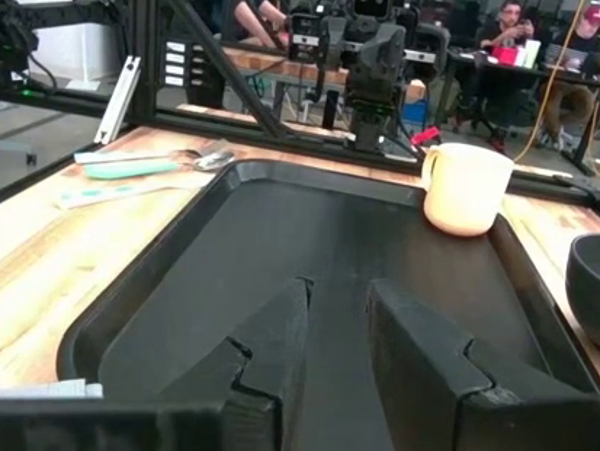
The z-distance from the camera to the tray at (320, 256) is nineteen inches.
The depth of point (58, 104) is thirty-one inches.
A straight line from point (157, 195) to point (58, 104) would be fifteen inches long.
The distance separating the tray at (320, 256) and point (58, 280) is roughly nine inches.
